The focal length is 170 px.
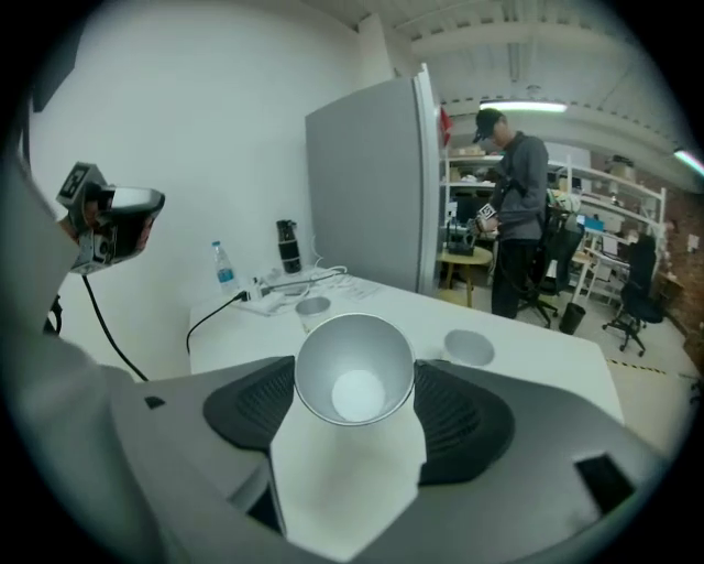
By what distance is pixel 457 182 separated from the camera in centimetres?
232.8

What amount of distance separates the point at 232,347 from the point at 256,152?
78.5 centimetres

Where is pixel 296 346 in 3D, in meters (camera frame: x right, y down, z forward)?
(-0.124, 0.154, 0.348)

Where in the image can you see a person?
[516,210]

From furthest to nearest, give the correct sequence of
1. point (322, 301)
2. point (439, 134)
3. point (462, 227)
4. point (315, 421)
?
point (462, 227)
point (439, 134)
point (322, 301)
point (315, 421)

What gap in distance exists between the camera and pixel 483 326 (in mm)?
338

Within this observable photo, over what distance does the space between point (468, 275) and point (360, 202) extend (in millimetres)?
1064

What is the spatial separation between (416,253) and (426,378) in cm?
54.8

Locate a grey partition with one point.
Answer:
(369, 188)

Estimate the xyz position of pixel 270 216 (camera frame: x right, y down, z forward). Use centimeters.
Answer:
(-38.1, -29.0, 70.8)

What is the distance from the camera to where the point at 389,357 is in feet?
0.36

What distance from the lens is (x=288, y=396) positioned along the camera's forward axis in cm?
8.1

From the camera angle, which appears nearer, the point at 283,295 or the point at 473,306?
the point at 283,295

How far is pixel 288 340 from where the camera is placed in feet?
1.20

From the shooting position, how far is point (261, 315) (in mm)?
471

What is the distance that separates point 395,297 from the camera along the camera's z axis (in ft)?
1.68

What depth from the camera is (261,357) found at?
317 millimetres

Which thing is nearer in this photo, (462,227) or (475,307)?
(475,307)
